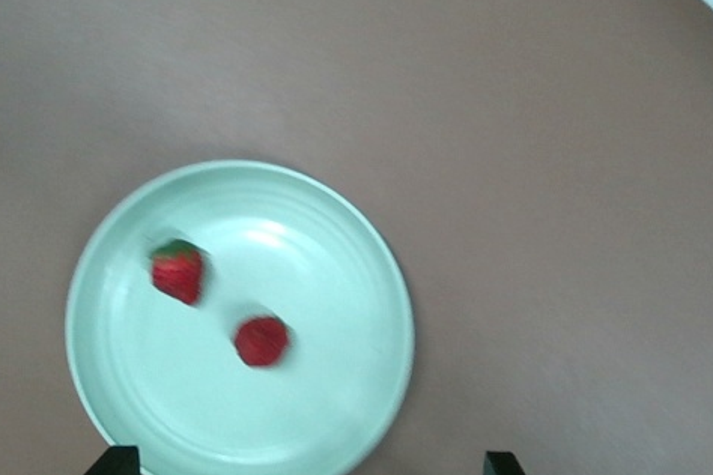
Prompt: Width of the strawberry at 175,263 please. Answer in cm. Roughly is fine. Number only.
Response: 3

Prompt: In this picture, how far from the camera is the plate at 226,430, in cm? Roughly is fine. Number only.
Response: 35

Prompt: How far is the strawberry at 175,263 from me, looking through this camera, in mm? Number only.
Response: 327

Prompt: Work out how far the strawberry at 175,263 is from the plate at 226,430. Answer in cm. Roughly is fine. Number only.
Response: 11

